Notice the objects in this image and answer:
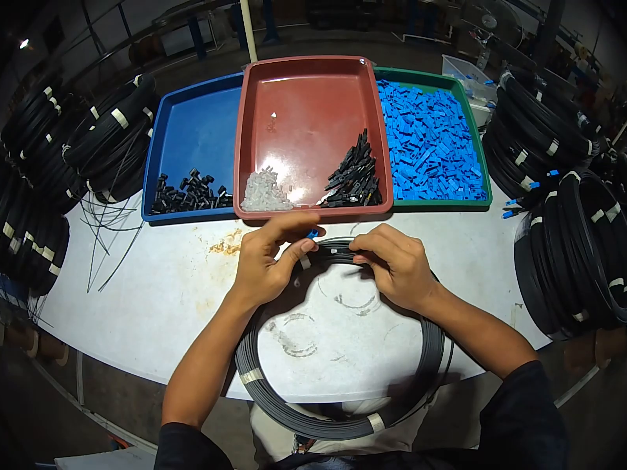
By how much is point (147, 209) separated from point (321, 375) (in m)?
0.45

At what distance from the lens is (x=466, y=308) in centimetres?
26.5

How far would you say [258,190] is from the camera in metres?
0.42

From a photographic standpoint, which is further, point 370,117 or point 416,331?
point 370,117

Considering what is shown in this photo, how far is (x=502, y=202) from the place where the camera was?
1.354ft

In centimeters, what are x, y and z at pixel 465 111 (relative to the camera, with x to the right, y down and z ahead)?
(34.0, -28.0, 41.0)

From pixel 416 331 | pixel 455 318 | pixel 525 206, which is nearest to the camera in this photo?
pixel 455 318

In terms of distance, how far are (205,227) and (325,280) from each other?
242 mm

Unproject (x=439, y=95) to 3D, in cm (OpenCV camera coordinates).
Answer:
(29.0, -32.5, 43.4)

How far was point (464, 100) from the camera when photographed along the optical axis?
0.40m

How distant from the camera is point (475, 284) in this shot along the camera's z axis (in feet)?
1.11

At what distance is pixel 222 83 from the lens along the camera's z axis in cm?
45.7

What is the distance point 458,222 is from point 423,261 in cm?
22.0

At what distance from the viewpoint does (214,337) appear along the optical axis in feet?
0.86

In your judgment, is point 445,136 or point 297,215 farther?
point 445,136

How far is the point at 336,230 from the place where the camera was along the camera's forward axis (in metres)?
0.41

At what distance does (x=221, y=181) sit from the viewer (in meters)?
0.44

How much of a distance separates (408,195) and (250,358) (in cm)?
36.6

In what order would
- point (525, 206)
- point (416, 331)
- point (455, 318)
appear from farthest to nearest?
point (525, 206), point (416, 331), point (455, 318)

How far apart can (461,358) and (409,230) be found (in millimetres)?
237

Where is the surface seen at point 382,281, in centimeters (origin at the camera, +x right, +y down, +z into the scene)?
(8.4, 5.7, 28.1)

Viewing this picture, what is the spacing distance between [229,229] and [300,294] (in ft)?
0.57
